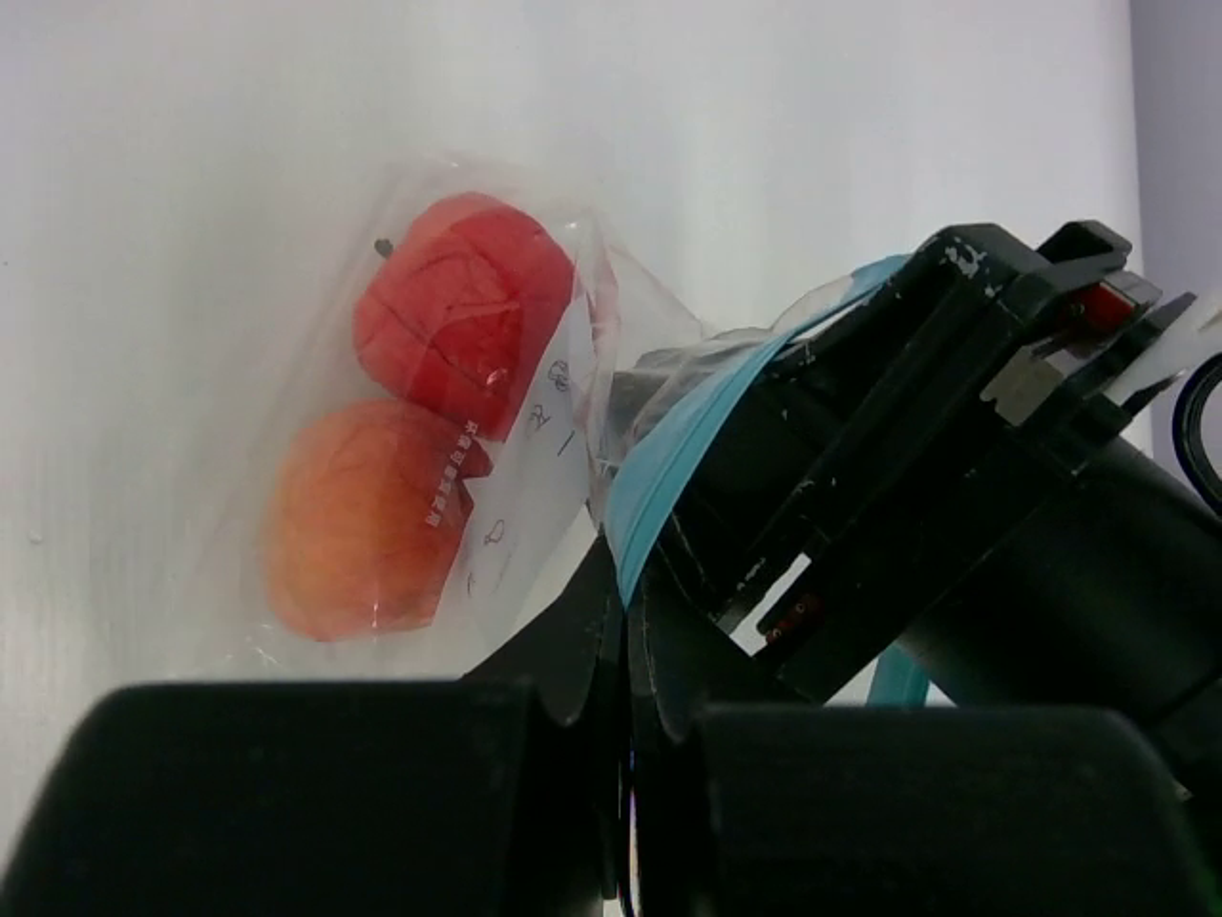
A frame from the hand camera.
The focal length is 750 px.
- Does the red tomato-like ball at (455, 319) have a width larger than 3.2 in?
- nope
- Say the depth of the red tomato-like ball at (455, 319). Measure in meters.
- 0.210 m
